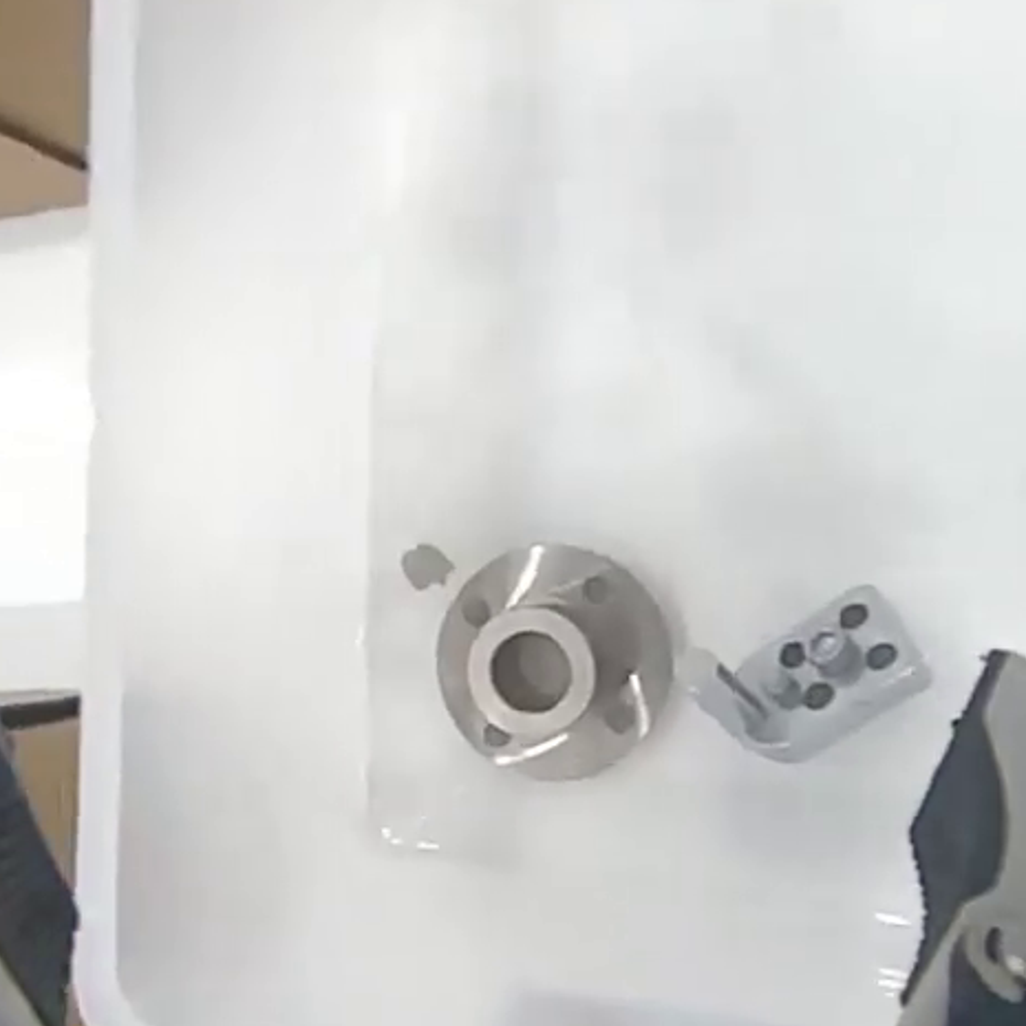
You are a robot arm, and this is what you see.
- Edge to edge, how wide is the round flanged metal bushing located at (550, 640)?
[A] 32 mm
[B] 53 mm
- [B] 53 mm
- Estimate the camera's range to the round flanged metal bushing located at (550, 640).
[A] 1459 mm
[B] 238 mm
[C] 797 mm
[D] 436 mm
- [B] 238 mm
